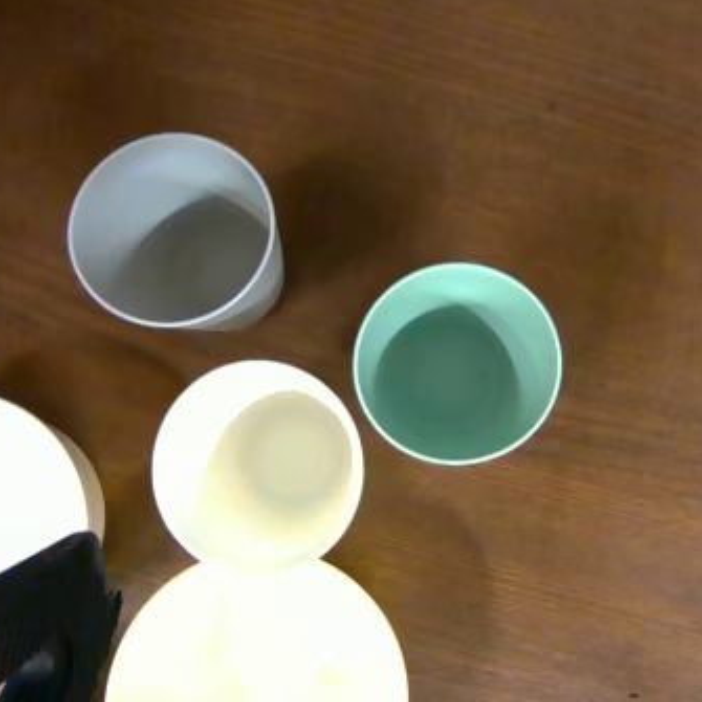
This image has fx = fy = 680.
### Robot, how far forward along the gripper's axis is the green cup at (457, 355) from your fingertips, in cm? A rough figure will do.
23 centimetres

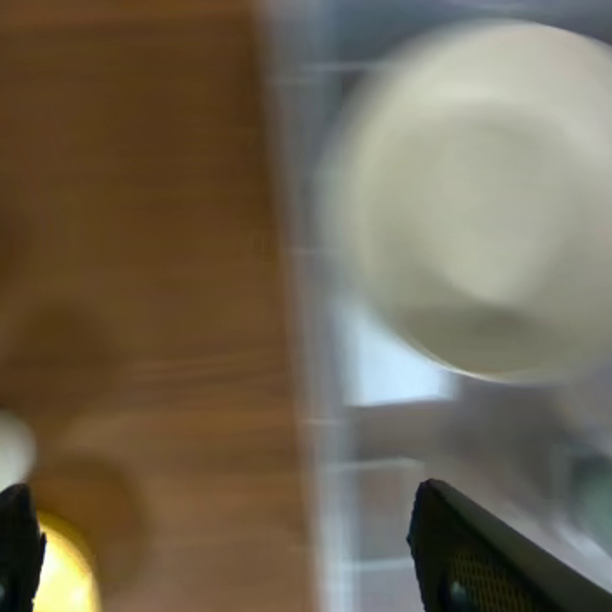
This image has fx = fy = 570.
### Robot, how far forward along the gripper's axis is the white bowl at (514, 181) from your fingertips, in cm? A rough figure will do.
30 centimetres

